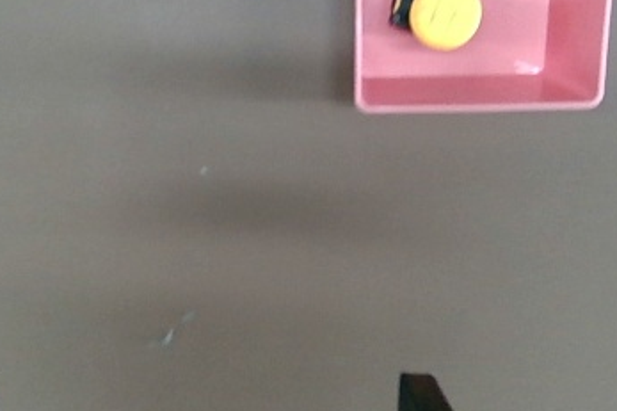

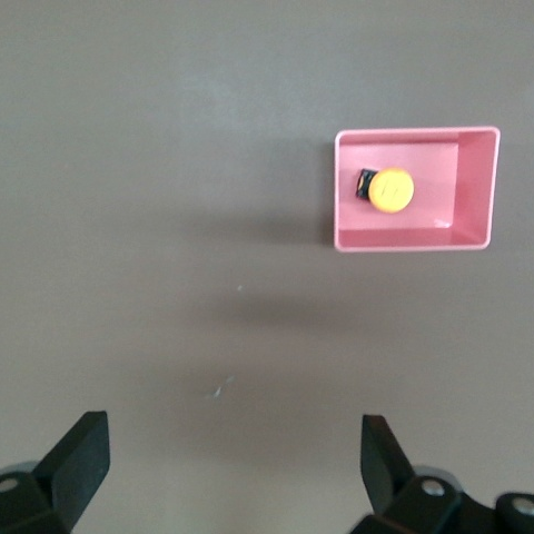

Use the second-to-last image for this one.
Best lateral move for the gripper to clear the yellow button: left.
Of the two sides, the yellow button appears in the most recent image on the right.
